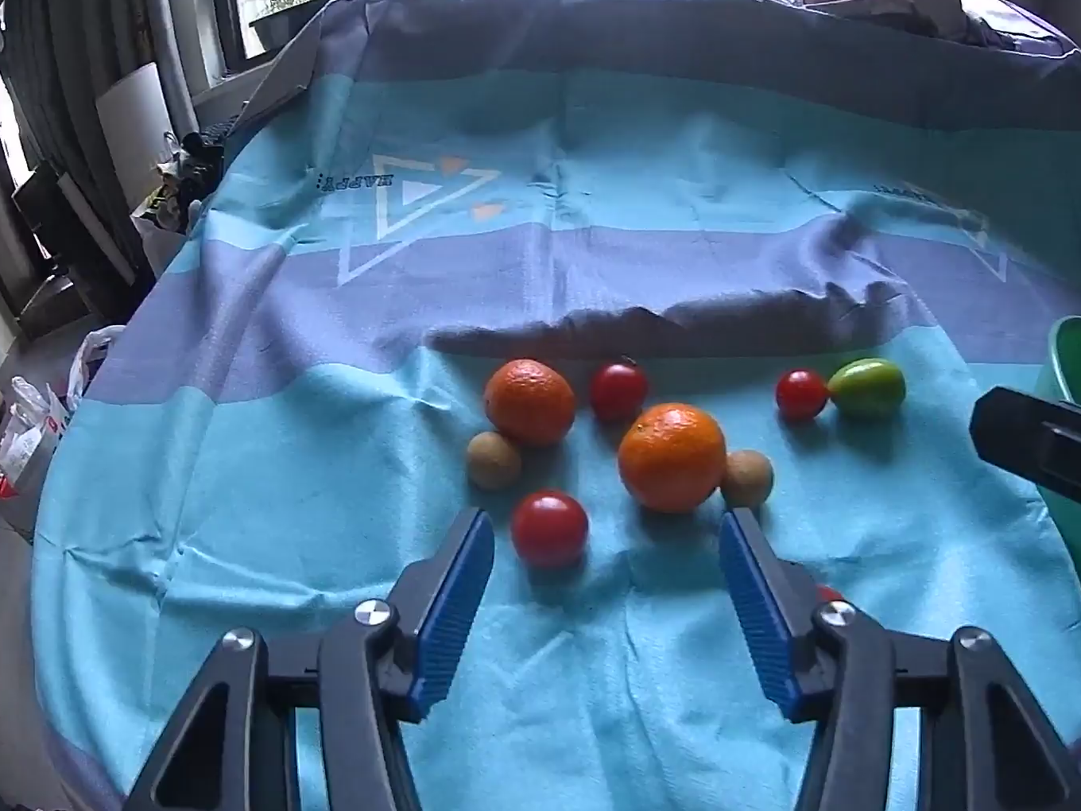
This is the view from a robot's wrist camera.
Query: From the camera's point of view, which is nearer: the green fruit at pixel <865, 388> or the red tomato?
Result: the red tomato
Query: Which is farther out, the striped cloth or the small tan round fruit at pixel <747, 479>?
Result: the small tan round fruit
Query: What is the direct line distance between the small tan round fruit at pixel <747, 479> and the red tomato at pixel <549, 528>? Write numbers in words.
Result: three inches
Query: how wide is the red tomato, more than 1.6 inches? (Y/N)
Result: N
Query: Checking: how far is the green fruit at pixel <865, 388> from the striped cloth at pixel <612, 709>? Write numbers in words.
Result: eight inches
